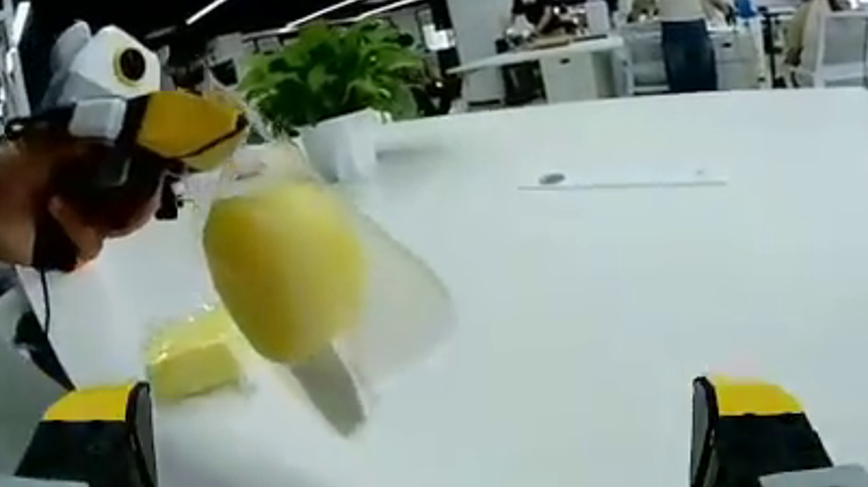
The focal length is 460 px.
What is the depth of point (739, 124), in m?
0.696
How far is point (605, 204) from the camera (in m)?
0.526
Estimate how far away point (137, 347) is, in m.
0.422
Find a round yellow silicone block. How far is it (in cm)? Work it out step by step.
Position in the image: (282, 243)
Endpoints: (263, 188), (317, 353)
Apparent span = √((317 − 263)² + (353 − 188)²) = 174 px
True span ≈ 6.6 cm
Distance = focal length × true span / apparent span = 460 × 6.6 / 174 = 17.4 cm
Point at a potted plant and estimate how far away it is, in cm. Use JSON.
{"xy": [325, 85], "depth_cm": 83.9}
